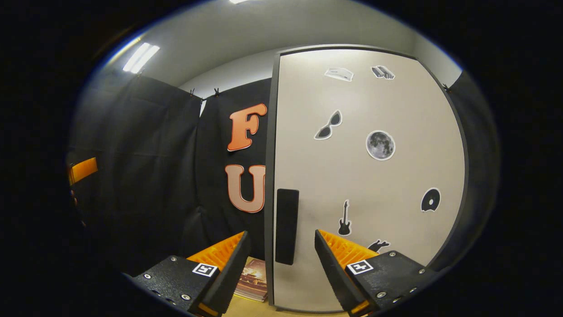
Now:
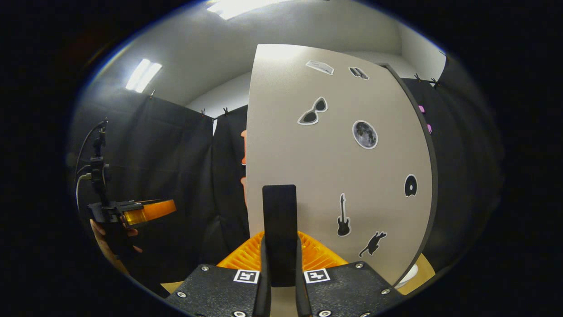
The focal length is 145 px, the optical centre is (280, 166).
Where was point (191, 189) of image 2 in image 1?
[169, 177]
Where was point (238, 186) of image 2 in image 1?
[222, 174]
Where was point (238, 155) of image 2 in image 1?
[225, 141]
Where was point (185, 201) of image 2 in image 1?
[163, 189]
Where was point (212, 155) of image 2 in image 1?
[196, 138]
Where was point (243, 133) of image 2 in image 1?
[232, 115]
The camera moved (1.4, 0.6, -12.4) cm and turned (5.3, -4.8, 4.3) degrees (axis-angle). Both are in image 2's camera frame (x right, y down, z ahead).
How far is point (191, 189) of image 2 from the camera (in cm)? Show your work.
Match in image 1: (169, 177)
Lens distortion: too large to triangulate
Depth by eye ≈ 88.7 cm
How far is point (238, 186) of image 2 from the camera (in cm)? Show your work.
Match in image 1: (222, 174)
Lens distortion: small
With the camera's turn undone = (222, 174) rotated by (-5.3, 4.8, -4.3) degrees = (236, 191)
Disparity in y = 191 - 186 = 5 px, too small to triangulate
Depth by eye ≈ 101.7 cm
